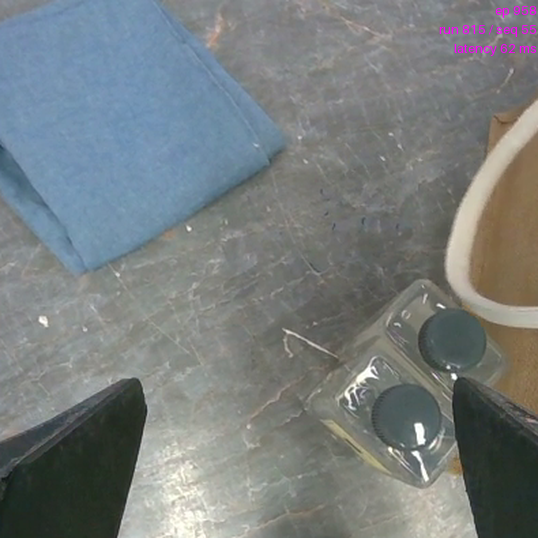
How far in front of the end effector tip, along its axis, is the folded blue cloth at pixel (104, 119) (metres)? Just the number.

0.337

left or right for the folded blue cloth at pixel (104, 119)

left

